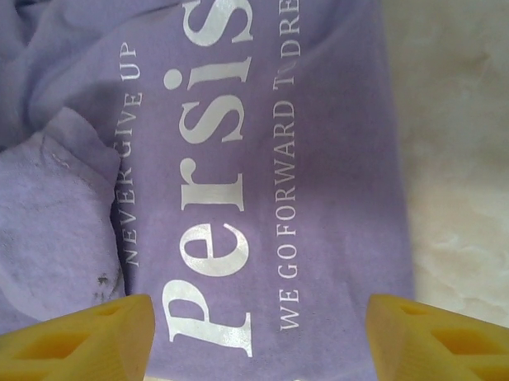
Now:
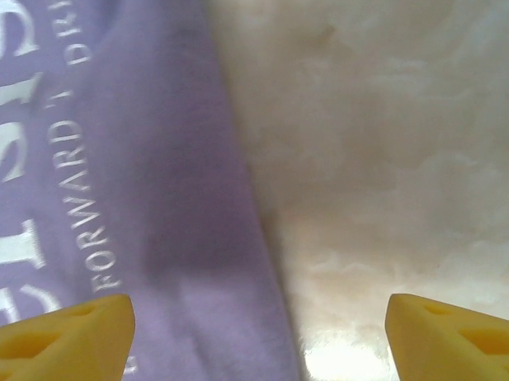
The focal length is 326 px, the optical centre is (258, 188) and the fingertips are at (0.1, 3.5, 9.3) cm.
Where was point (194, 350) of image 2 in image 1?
[347, 293]
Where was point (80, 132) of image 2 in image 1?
[293, 111]
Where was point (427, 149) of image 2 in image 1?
out of view
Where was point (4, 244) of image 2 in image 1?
[216, 190]
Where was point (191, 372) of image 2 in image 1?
[344, 308]
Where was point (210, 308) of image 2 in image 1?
[365, 262]
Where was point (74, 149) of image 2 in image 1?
[288, 124]
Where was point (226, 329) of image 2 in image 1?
[375, 280]
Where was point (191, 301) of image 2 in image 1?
[351, 255]
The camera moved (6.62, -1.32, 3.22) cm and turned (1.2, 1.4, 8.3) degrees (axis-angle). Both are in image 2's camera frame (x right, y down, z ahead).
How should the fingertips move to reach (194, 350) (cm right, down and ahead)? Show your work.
Same point in image 1: (347, 293)
Lens distortion: small
Without the rotation = (347, 293) rotated by (-1.2, -1.4, -8.3) degrees = (354, 286)
Parallax in x = 354 − 194 = 160 px
Pixels from centre = 354 − 258 = 96 px
Depth = (focal length × move right − pixels from centre × move ahead) ÷ parallax = (326 × 6.62 − 96 × 3.22) ÷ 160 = (2158.12 − 309.12) ÷ 160 = 1849 ÷ 160 = 11.6 cm
Right of the camera = (x − centre x) × depth ÷ focal length = (194 − 258) × 11.6 ÷ 326 = -2.3 cm
Down from the camera = (y − centre y) × depth ÷ focal length = (350 − 188) × 11.6 ÷ 326 = 5.8 cm
Offset = (right, down, depth) − fingertips = (-2.3, 5.8, 11.6) − (0.1, 3.5, 9.3) = (-2.4, 2.3, 2.3) cm
Between the fingers? no
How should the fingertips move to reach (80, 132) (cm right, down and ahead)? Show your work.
Same point in image 1: (293, 111)
Lens distortion: small
Without the rotation = (293, 111) rotated by (-1.2, -1.4, -8.3) degrees = (274, 115)
Parallax in x = 274 − 80 = 194 px
Pixels from centre = 274 − 258 = 16 px
Depth = (focal length × move right − pixels from centre × move ahead) ÷ parallax = (326 × 6.62 − 16 × 3.22) ÷ 194 = (2158.12 − 51.52) ÷ 194 = 2106.6 ÷ 194 = 10.9 cm
Right of the camera = (x − centre x) × depth ÷ focal length = (80 − 258) × 10.9 ÷ 326 = -6.0 cm
Down from the camera = (y − centre y) × depth ÷ focal length = (132 − 188) × 10.9 ÷ 326 = -1.9 cm
Offset = (right, down, depth) − fingertips = (-6.0, -1.9, 10.9) − (0.1, 3.5, 9.3) = (-6.1, -5.4, 1.6) cm
Between the fingers? no
